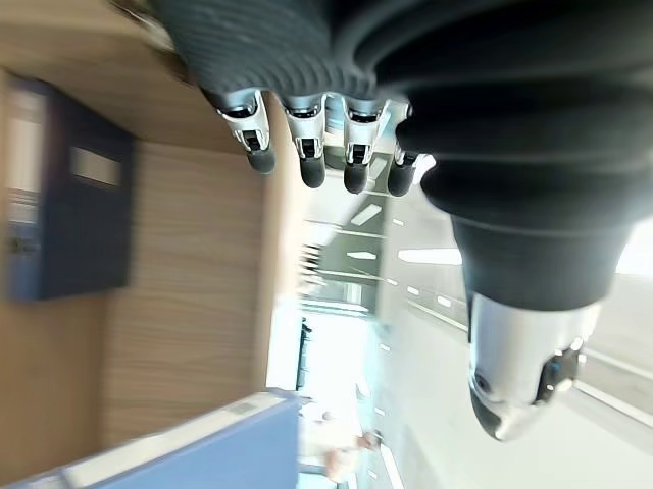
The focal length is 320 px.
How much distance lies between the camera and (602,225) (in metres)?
0.06

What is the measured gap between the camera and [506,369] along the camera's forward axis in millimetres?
138

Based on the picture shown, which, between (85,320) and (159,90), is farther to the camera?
(85,320)

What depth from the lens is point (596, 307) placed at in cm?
9.5

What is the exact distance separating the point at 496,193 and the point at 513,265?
2.3cm

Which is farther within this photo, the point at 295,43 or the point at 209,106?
the point at 209,106

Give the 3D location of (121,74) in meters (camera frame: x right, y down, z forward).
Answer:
(-0.253, -0.221, 0.385)

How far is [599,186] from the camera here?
0.197ft

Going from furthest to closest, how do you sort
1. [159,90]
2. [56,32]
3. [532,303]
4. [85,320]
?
1. [85,320]
2. [159,90]
3. [56,32]
4. [532,303]

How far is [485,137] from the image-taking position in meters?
0.06

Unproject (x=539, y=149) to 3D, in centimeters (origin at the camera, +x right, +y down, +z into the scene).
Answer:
(3.6, -2.0, 5.8)

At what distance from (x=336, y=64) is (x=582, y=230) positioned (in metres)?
0.06

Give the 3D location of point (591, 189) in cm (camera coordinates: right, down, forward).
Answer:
(4.8, -1.3, 6.1)

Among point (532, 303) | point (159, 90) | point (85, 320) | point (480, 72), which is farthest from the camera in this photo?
point (85, 320)

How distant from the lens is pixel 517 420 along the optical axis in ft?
0.53

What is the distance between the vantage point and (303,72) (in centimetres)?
7.2

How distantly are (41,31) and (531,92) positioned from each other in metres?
0.47

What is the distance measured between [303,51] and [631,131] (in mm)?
57

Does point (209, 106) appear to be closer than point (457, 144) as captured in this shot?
No

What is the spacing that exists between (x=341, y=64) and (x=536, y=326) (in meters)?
0.10

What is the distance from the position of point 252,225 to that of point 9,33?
1.358ft

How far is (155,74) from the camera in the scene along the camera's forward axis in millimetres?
380

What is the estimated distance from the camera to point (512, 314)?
0.370ft
